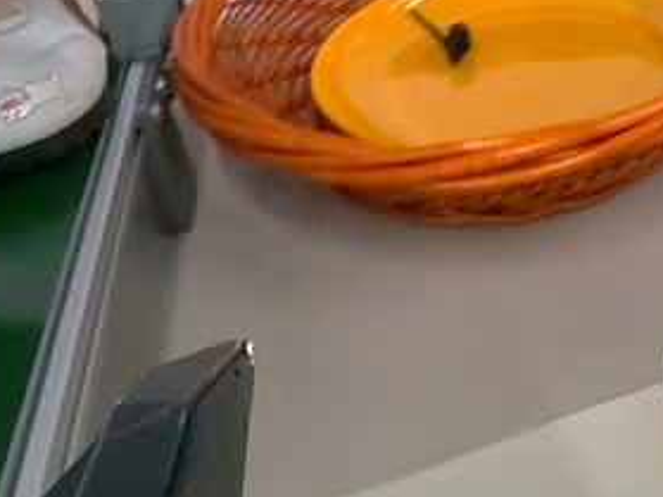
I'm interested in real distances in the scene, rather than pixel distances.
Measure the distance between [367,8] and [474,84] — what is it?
71mm

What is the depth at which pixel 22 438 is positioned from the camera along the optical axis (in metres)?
0.232

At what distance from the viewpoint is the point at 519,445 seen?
29.0 cm

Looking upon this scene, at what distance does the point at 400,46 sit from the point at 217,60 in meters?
0.089

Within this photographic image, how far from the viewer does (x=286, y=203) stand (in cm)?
42.1

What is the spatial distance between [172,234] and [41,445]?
7.53 inches

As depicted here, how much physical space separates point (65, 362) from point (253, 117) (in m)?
0.135

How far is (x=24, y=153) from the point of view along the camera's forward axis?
0.350 m

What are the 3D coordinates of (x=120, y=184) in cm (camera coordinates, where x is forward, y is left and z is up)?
(34.3, 7.5, 2.2)

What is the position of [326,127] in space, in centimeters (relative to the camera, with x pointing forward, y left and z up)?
(40.5, 0.2, 5.1)

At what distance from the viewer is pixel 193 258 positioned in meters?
0.403

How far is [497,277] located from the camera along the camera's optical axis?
0.354m

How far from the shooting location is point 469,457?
0.951ft

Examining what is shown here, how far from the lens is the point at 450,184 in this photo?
1.033ft

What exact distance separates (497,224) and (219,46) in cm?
15.4

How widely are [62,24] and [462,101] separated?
171 mm

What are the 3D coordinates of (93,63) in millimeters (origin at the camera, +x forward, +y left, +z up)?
(371, 90, 70)

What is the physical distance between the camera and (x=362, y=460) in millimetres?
298
